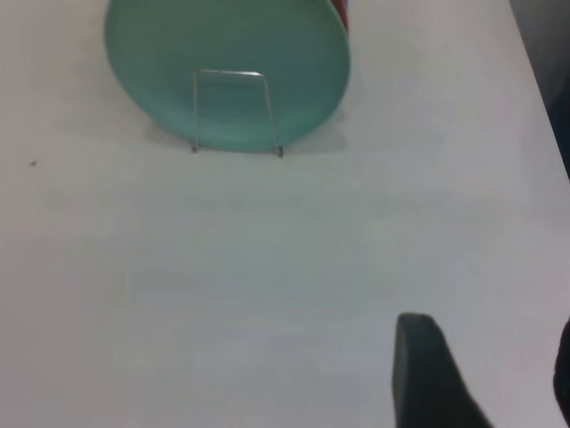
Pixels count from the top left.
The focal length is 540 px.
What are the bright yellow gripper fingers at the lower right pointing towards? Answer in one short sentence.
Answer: The gripper fingers at the lower right are black, not yellow, and they point up over the table.
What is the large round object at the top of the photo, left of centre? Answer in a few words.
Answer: A green plate
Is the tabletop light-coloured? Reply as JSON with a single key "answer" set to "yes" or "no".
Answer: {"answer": "yes"}
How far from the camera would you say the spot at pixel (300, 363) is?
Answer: 42.7 cm
